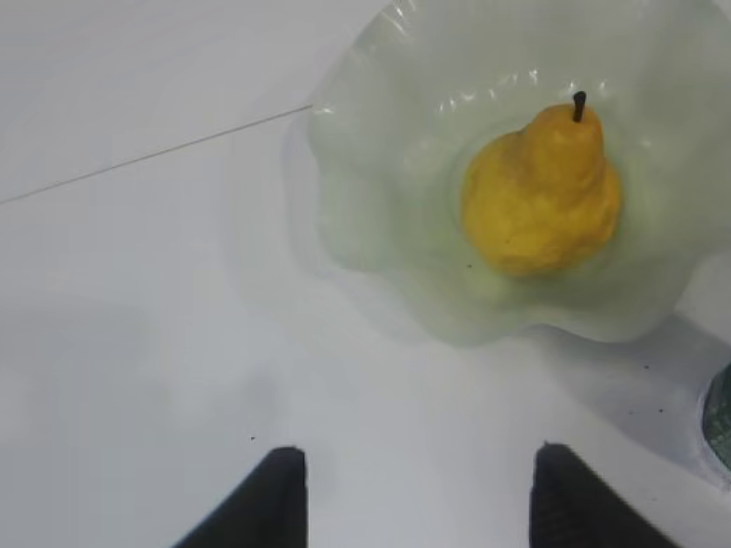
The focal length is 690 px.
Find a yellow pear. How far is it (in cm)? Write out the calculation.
Pixel: (543, 189)
Edges: (466, 234), (609, 163)
Size in the image = sqrt((609 - 466)^2 + (234 - 163)^2) = 160 px
Actual size ≈ 7.1 cm
Depth = focal length * actual size / size in the image = 690 * 7.1 / 160 = 30.6 cm
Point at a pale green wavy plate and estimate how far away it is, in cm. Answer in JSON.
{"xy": [378, 196], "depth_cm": 36.4}
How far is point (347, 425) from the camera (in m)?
0.344
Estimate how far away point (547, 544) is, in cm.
10.6
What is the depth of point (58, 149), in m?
0.448
